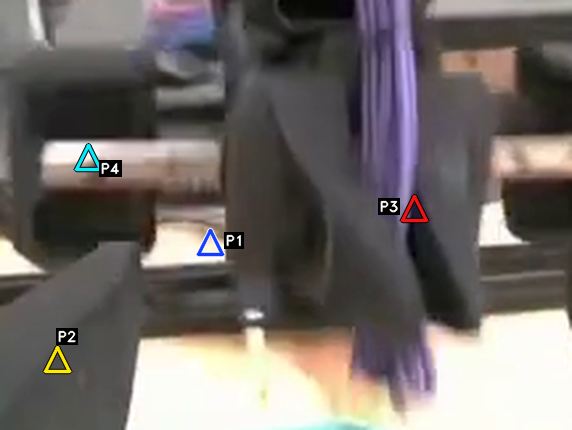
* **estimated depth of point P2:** 7.6 cm
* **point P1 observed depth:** 72.2 cm
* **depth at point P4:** 22.3 cm
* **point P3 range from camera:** 20.9 cm
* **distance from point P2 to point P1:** 64.8 cm
